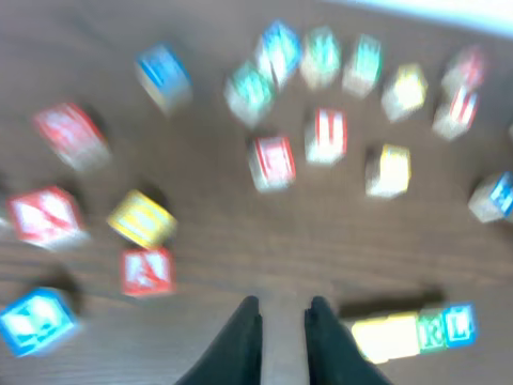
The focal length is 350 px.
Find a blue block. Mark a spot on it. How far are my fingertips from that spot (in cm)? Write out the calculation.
Where the fingertips would meet: pixel (277, 315), depth: about 9.5 cm
Blue block: pixel (457, 314), depth: about 30.8 cm
Forward = object depth - fingertip depth = 30.8 - 9.5 = 21.3 cm
Right of the fingertips: about 15.9 cm
Down from the fingertips: about 7.5 cm
Straight-line distance = sqrt(forward^2 + right^2 + down^2) = sqrt(21.3^2 + 15.9^2 + 7.5^2) = 27.6 cm
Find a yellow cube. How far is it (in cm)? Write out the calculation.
Pixel: (384, 335)
Edge pixels: (383, 318), (391, 358)
Apparent size = sqrt((391 - 383)^2 + (358 - 318)^2) = 41 px
Actual size: about 3.1 cm
Distance from the camera = focal length * actual size / apparent size = 350 * 3.1 / 41 = 26.5 cm
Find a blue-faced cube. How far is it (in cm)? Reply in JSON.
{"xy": [35, 322], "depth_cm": 21.4}
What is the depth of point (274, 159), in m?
0.295
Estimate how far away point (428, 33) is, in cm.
44.8
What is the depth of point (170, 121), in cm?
30.8
